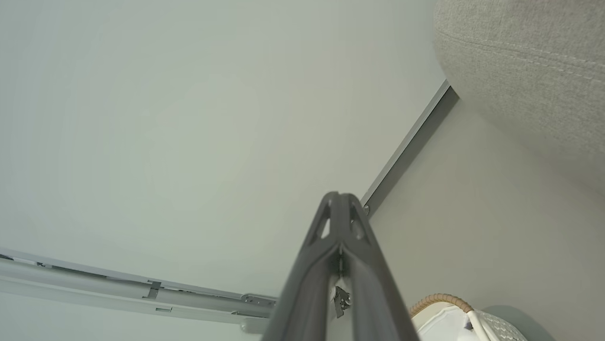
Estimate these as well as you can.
Operator: Let me know the depth of the spot at (x=77, y=179). A rough figure will do. Tell me briefly.
Robot: Depth: 26 in.
Operator: Please report the distance between the lens and the spot at (x=96, y=66). A rough figure will do. Tell me briefly.
Robot: 22 in, roughly.
Operator: Check: the spot at (x=559, y=57) nearer than 3 in to camera?
Robot: no
Operator: what depth is the spot at (x=378, y=192) at
A rough figure will do. Tell me briefly.
Robot: Roughly 34 in.
Operator: Tell me the distance from the viewpoint to the spot at (x=225, y=7). A rough figure will do. Tell me briefly.
Robot: Approximately 21 in.
Operator: Is the spot at (x=34, y=328) nearer than 18 in to the camera or not?
Robot: no
Operator: Depth reading at the spot at (x=332, y=14)? A rough figure will do. Answer in a sentence.
Robot: The depth is 22 in.
